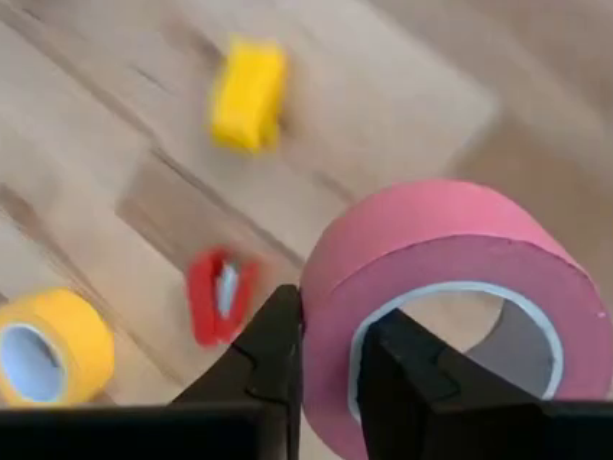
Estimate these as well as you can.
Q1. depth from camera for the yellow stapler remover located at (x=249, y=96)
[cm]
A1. 16.2 cm

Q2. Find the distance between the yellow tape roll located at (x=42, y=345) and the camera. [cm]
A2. 23.0 cm

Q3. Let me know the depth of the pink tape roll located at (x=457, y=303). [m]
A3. 0.183 m

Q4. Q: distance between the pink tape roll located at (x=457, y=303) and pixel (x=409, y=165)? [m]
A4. 0.056 m

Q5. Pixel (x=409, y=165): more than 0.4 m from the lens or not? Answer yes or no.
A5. no

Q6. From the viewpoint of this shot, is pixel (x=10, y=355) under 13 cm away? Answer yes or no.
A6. no

